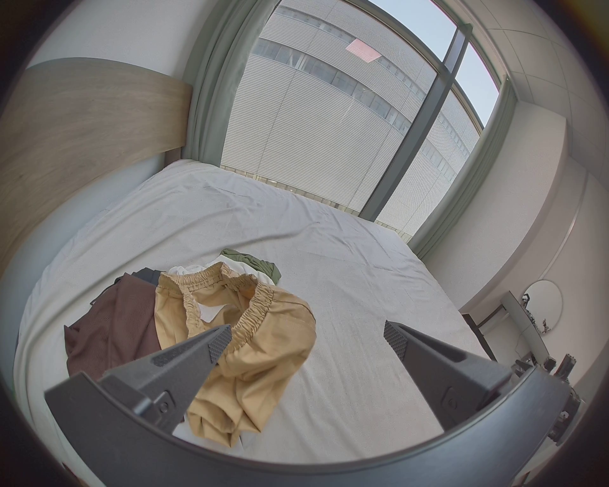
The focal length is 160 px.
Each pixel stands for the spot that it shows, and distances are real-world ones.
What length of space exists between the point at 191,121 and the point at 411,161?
1663 mm

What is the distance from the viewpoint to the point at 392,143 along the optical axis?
1.196 metres

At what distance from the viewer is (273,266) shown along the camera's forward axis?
0.470 meters

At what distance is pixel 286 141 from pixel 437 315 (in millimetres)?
1454

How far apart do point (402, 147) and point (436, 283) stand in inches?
46.02

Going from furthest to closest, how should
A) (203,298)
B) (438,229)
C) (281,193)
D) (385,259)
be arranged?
(438,229)
(281,193)
(385,259)
(203,298)

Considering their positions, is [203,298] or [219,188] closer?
[203,298]

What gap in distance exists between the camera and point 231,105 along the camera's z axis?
756 mm

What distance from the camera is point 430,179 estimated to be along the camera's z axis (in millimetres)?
1326

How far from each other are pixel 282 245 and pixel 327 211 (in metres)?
0.627

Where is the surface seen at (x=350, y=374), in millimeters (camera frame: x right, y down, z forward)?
(111, 315, 323)

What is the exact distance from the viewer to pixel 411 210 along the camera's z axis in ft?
4.972

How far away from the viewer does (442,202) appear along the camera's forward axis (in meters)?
1.399

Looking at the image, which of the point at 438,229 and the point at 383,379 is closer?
the point at 383,379

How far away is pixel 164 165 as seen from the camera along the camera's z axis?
2.600ft

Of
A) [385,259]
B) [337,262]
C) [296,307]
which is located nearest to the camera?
[296,307]

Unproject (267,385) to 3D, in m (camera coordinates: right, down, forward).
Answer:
(-0.051, 0.198, 0.182)

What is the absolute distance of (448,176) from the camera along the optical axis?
4.311 feet

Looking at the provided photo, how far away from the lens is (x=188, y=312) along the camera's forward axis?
0.212 meters

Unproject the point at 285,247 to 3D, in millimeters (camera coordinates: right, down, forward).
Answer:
(-67, 13, 605)

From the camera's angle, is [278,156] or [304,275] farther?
[278,156]

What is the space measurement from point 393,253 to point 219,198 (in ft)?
3.613

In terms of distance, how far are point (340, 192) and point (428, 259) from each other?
1433 millimetres
